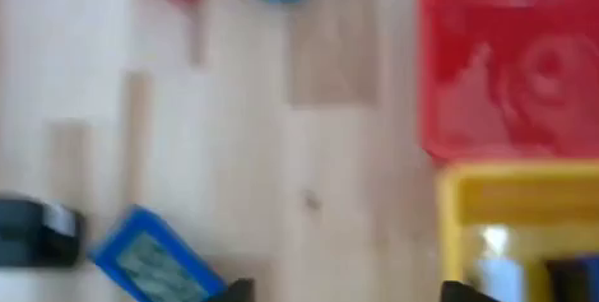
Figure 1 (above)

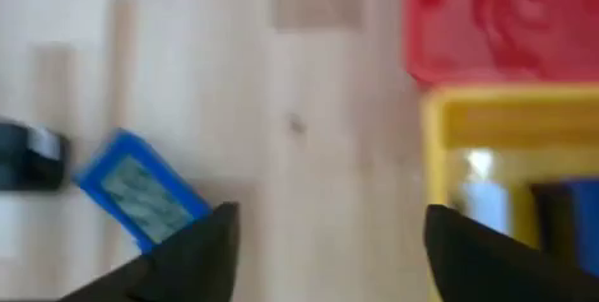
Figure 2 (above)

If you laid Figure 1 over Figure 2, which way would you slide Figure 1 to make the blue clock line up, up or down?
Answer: Up.
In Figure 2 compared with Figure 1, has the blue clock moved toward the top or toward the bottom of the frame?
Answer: Toward the top.
